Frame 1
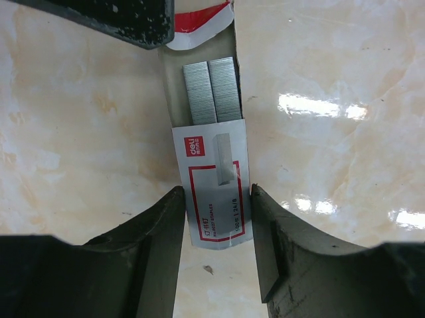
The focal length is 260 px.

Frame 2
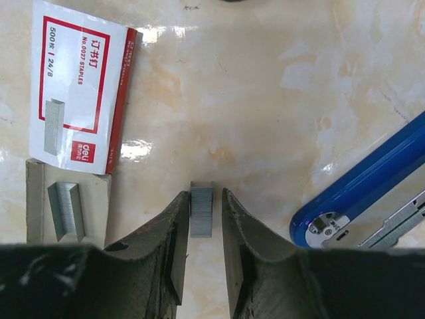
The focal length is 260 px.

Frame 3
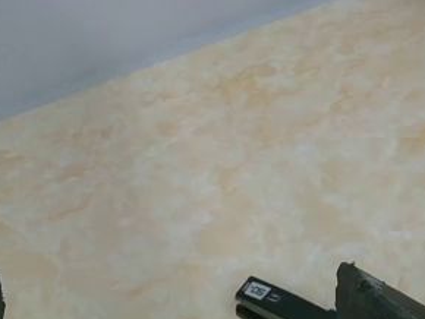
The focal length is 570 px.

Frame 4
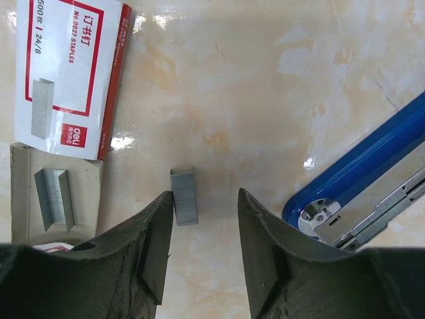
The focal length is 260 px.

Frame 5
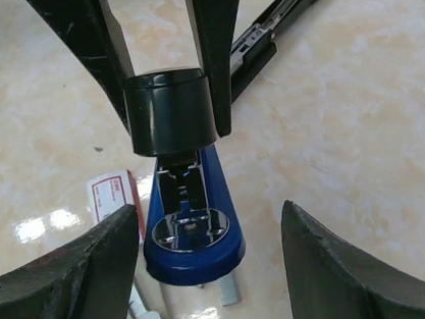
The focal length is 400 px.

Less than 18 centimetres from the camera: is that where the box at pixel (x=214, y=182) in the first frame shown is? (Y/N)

Y

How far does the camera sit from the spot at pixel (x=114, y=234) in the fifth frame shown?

11.2 centimetres

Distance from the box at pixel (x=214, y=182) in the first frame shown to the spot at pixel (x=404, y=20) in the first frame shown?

12.0 centimetres

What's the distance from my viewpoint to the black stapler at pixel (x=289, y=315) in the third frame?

44.8 centimetres

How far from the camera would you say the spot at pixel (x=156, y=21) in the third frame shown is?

72.9 centimetres

